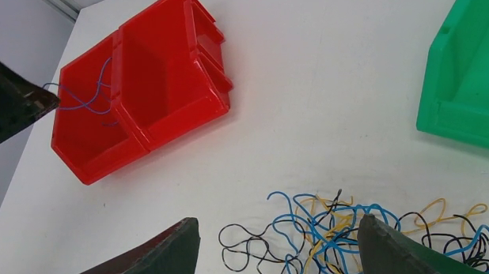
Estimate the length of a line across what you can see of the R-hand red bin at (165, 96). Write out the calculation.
True size ≈ 26.9 cm
Opposite edges: (53, 149), (222, 36)
Size in pixels = √((222 − 53)² + (149 − 36)²) = 203 px
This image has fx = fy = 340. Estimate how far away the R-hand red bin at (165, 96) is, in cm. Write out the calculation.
Distance = focal length × true size ÷ size in pixels = 340 × 26.9 ÷ 203 = 45.1 cm
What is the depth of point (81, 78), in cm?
50.7
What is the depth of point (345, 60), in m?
0.374
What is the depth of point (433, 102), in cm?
26.1
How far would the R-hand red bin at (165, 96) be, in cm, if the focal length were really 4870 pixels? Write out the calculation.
Distance = focal length × true size ÷ size in pixels = 4870 × 26.9 ÷ 203 = 645.3 cm
